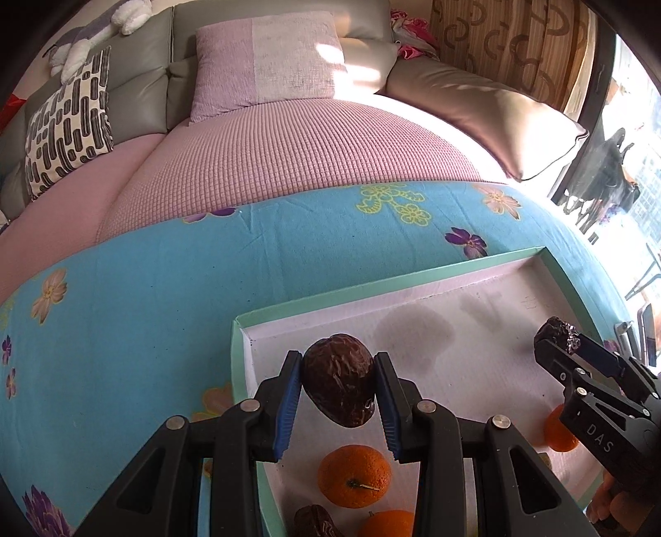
### More than 9.3 cm between the camera and the blue flowered cloth at (145, 298)?
yes

### Give me the range from the camera to the pink-covered sofa at (297, 153). Measure in centimeters.
approx. 30.1 cm

### what is distance between the dark brown wrinkled date at (338, 378) and the blue flowered cloth at (145, 298)
Measure in centimeters.
approx. 17.9 cm

### Is the surface at (240, 400) at a shallower depth than the surface at (474, 113)?
yes

### What distance separates the dark brown wrinkled date at (338, 378) from the camera in centimeters?
approx. 10.3 cm

